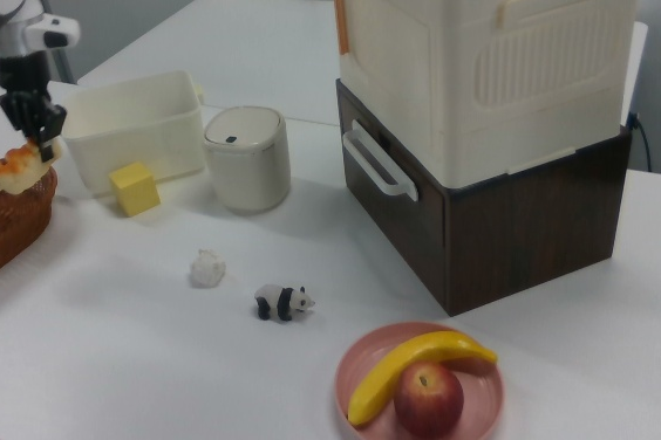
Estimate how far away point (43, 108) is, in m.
1.05
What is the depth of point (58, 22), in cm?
101.8
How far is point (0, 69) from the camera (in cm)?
101.2
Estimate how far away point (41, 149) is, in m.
1.09
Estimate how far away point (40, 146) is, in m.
1.09
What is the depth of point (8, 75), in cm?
101.1
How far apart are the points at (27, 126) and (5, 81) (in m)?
0.09
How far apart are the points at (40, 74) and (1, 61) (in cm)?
5.4
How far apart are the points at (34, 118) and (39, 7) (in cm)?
16.6
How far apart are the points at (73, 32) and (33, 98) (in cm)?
12.0
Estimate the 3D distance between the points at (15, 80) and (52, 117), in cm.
7.2
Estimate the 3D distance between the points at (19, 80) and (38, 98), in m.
0.04
